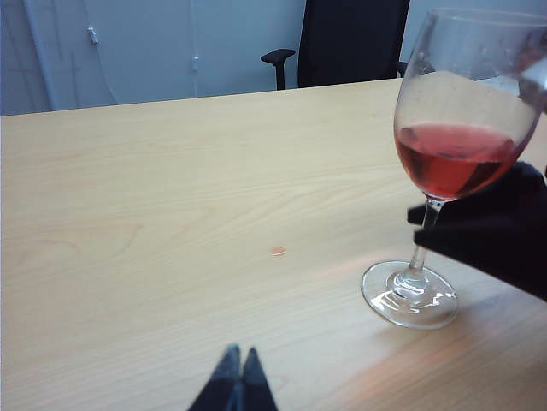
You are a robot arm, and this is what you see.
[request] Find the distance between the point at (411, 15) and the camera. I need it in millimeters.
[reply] 2003 mm
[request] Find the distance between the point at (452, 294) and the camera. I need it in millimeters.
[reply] 316 mm
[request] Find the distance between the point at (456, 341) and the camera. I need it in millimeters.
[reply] 278 mm
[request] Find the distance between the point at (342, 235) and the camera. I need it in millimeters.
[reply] 383 mm
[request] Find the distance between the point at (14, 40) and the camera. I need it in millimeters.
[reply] 1651 mm
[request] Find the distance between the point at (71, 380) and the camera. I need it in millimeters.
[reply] 242 mm
